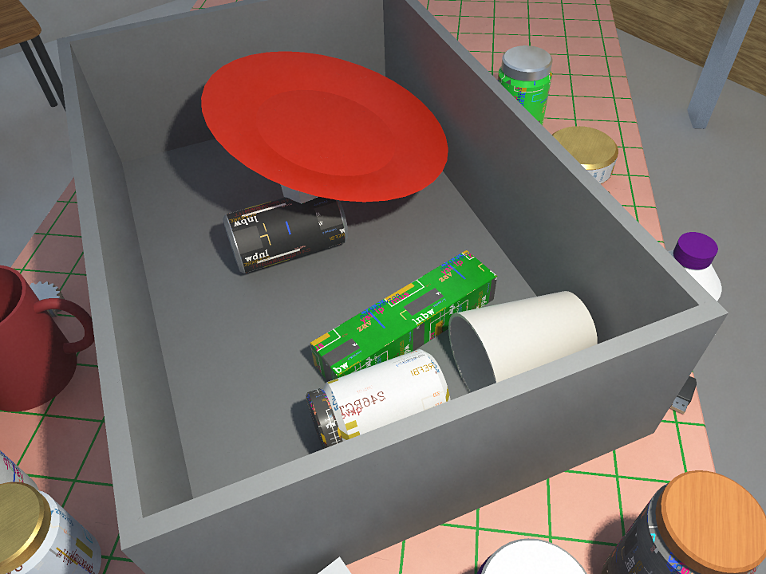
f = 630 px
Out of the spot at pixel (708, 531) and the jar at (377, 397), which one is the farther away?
The jar at (377, 397)
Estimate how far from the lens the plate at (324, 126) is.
~26.6 inches
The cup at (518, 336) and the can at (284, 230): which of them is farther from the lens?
The can
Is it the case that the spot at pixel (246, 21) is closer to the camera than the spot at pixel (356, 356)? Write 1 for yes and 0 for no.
0
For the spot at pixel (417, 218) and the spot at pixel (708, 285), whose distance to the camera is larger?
The spot at pixel (417, 218)
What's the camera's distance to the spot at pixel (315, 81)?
~28.5 inches
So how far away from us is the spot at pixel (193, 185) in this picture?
~30.9 inches
